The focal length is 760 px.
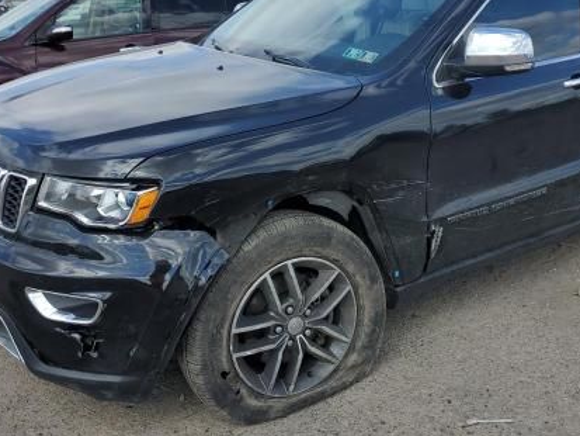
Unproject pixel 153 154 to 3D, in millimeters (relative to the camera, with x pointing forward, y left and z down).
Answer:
(2538, 450, -213)

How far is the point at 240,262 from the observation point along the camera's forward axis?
271 centimetres

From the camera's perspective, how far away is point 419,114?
10.1 feet

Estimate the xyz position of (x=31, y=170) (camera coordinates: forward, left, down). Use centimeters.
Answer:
(263, 88, -16)

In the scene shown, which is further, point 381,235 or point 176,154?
point 381,235

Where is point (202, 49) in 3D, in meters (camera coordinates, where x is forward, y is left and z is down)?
(3.90, 0.45, -0.86)

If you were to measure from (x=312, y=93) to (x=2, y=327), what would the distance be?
1.45 metres

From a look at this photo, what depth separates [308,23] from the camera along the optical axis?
3.74m

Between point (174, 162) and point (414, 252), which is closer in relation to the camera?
point (174, 162)

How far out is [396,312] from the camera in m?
3.94

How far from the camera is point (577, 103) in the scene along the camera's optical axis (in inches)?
144

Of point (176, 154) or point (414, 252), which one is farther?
point (414, 252)

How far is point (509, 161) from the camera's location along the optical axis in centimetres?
343

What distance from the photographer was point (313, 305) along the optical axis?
3.06m

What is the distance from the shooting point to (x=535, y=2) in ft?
11.7

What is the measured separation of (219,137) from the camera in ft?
8.71

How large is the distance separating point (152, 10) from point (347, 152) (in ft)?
16.8

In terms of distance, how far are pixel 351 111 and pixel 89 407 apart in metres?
1.60

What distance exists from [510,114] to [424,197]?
2.02 feet

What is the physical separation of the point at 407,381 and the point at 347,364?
31cm

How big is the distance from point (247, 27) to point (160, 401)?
2.01 m
